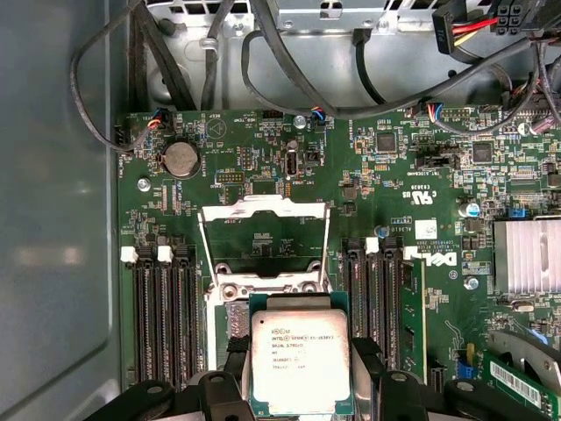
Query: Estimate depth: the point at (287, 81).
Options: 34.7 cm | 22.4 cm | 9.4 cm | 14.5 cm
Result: 22.4 cm
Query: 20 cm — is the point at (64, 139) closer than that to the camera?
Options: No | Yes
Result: Yes
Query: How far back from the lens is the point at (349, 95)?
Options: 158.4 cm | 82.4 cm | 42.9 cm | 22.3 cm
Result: 22.3 cm
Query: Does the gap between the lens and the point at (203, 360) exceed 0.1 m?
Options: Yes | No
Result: Yes
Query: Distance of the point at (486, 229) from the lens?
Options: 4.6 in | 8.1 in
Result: 8.1 in
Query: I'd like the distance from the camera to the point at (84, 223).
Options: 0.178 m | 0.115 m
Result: 0.178 m
